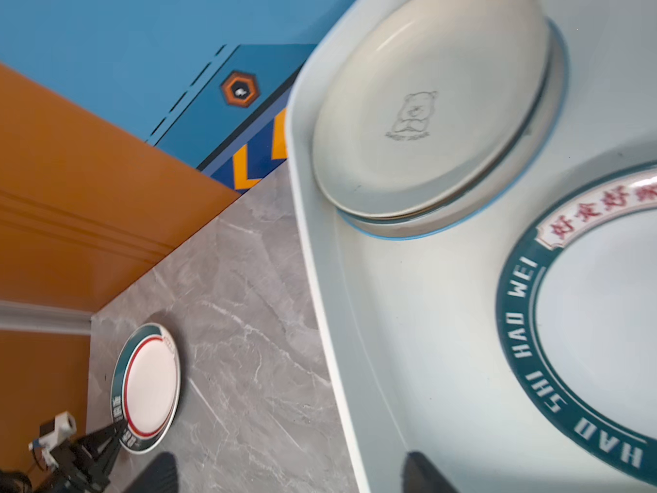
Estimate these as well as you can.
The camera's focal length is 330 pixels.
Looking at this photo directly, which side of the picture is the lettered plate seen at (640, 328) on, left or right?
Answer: Right
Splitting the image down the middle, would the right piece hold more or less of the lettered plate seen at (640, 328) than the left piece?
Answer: More
